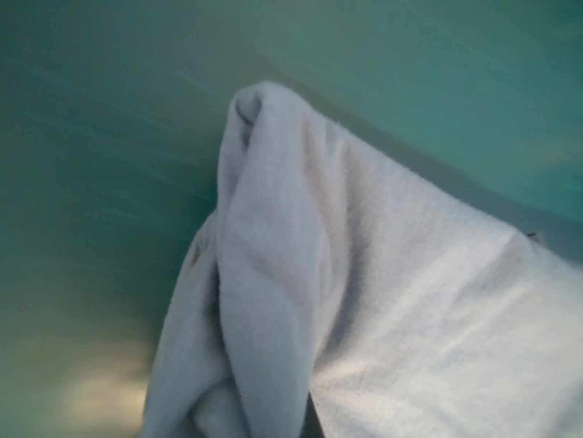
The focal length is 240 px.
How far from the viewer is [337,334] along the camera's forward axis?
0.336 feet

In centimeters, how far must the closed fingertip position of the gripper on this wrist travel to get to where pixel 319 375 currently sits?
2.4

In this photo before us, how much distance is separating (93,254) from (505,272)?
170 millimetres

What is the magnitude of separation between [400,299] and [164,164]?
4.05 inches

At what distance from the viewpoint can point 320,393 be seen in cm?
10.5

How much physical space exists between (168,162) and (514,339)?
163mm

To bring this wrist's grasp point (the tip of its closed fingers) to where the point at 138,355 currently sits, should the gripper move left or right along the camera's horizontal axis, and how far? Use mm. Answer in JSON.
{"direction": "left", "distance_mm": 51}

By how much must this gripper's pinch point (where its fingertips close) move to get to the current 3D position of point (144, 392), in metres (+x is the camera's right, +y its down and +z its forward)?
(-0.050, 0.009, -0.002)

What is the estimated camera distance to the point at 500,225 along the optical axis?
4.78 inches

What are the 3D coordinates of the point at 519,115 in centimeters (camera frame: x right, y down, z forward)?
(11.0, -4.7, 13.0)

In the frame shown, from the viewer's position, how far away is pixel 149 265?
0.281 feet

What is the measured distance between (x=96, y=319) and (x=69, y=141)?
0.188 feet

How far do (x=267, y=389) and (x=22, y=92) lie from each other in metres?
0.11

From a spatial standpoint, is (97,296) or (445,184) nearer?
(97,296)

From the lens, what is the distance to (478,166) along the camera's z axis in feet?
0.40

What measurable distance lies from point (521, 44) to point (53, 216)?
20.5 centimetres

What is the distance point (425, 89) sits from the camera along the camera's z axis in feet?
0.36

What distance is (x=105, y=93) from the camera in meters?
0.08

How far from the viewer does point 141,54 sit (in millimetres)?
78

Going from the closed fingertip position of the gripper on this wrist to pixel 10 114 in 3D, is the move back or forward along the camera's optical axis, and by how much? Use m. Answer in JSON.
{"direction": "back", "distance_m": 0.023}

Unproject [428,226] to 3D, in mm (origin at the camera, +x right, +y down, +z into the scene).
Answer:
(57, 3, 108)

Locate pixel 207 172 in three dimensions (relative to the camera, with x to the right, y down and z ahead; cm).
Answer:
(-3.1, -1.6, 8.8)

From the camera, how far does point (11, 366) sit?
0.245 feet

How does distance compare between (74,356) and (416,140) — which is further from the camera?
(416,140)

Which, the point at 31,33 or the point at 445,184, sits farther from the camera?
the point at 445,184
